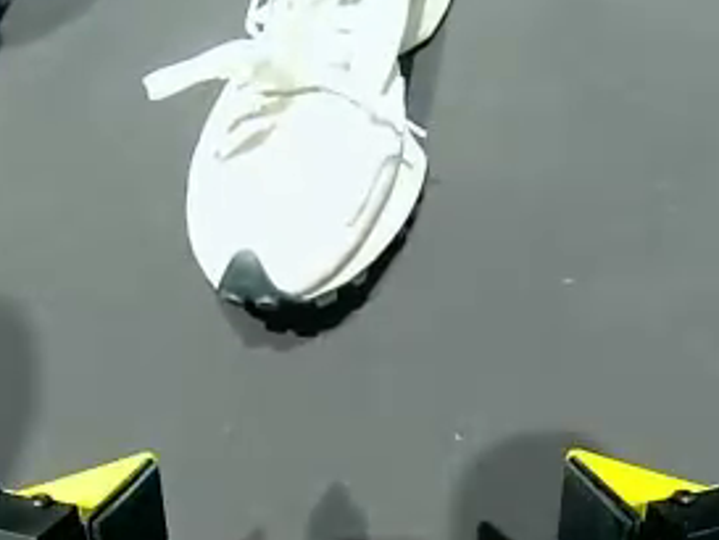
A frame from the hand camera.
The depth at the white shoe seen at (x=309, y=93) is 229 mm.
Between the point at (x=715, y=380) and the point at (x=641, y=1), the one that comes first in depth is the point at (x=715, y=380).
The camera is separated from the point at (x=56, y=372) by 257 mm.
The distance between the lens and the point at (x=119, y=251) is 288 mm.
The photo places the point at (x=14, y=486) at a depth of 229 mm.
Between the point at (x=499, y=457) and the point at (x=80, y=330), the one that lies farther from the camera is the point at (x=80, y=330).
